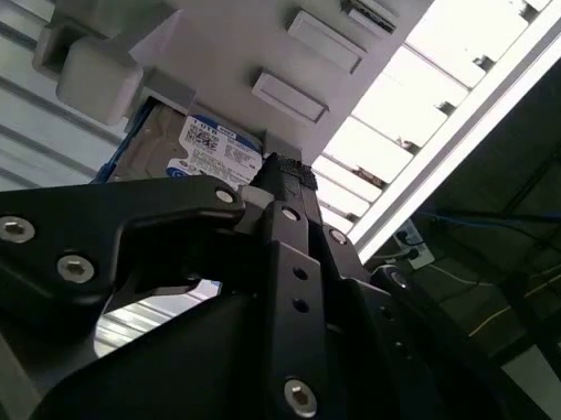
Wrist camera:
Query: Find the depth of the spot at (45, 121). Tell me briefly.
Result: About 33.7 cm.
Query: Find the distance between the spot at (62, 376) and the camera. Tell me briefly.
Result: 6.2 cm or so.
Query: Determine whether the spot at (321, 307) or the spot at (50, 275) is closer to the camera. Tell me briefly.
Result: Going with the spot at (50, 275).
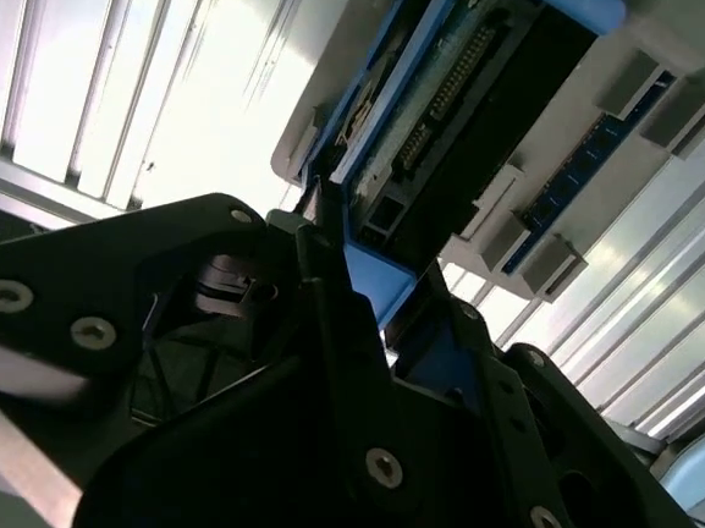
Query: Find the depth of the spot at (383, 438). Tell me briefly.
Result: About 6.8 cm.
Query: Find the distance between the spot at (291, 172) and the camera. Tell me briefly.
Result: 28.9 cm or so.
Query: Determine whether the spot at (189, 263) or the spot at (672, 303) is closer to the camera. Tell me briefly.
Result: Going with the spot at (189, 263).
